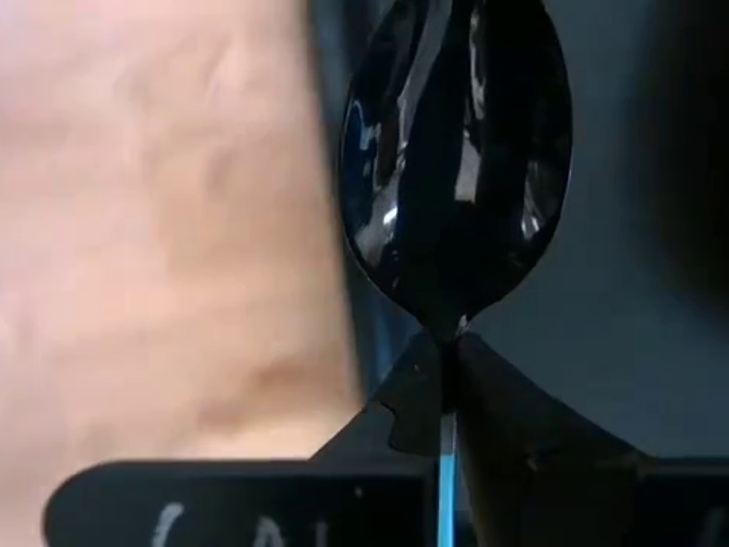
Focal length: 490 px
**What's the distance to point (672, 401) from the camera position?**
196 millimeters

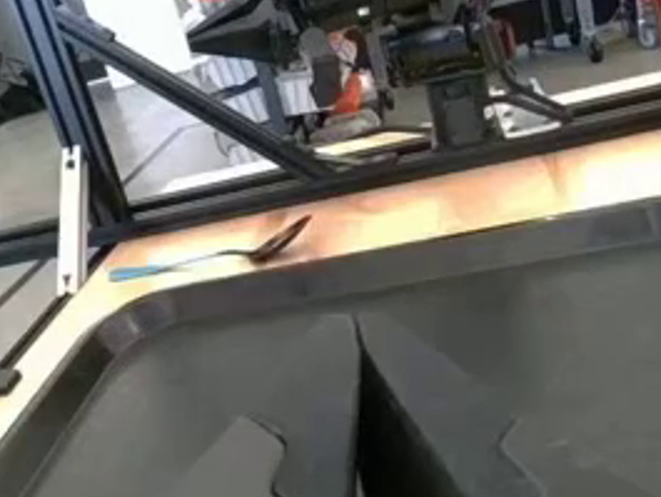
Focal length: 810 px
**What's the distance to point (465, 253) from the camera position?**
558 millimeters

